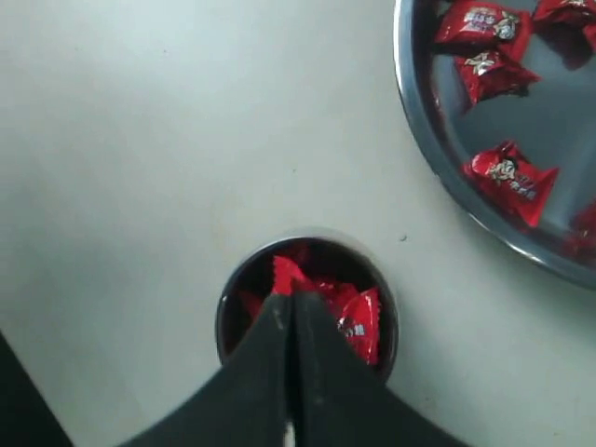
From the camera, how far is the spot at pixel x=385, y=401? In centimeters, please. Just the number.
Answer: 7.1
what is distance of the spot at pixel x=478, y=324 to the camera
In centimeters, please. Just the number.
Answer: 23.9
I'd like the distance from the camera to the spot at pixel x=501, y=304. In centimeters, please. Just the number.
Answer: 23.9
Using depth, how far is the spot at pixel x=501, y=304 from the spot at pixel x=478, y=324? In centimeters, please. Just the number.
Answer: 1.6
